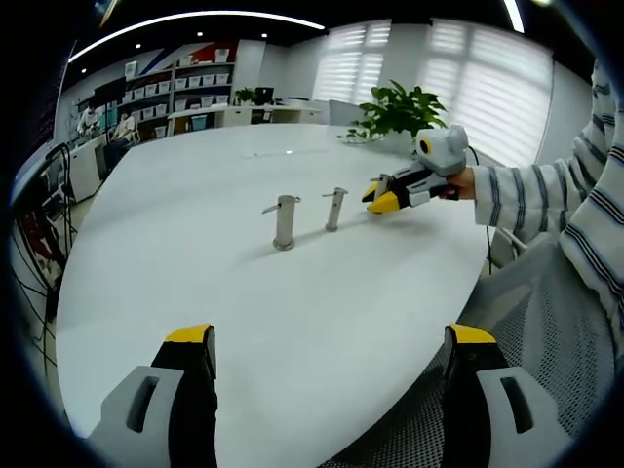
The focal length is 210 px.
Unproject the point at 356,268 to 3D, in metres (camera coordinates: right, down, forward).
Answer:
(0.037, 0.037, 0.247)

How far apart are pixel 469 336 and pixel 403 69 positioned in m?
3.23

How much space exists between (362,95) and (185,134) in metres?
2.95

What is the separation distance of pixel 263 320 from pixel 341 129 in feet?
4.30

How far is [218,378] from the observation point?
119 mm

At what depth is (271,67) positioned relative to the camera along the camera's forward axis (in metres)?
3.84

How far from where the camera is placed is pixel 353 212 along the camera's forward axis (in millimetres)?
354

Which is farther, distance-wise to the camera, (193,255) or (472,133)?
(472,133)

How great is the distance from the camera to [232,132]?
2.562 feet

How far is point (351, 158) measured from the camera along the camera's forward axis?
634 millimetres

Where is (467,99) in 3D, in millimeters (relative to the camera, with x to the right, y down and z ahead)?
(1643, -1608, 1566)

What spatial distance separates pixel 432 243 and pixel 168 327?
15.25 inches

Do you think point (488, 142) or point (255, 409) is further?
point (488, 142)

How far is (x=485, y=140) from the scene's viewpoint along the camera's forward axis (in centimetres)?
161.4

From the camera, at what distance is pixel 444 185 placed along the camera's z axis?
270 millimetres

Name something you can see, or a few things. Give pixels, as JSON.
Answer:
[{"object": "grey-and-white striped knit sleeve", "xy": [547, 194]}]

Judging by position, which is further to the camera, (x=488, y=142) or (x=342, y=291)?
(x=488, y=142)

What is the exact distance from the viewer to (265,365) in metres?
0.14
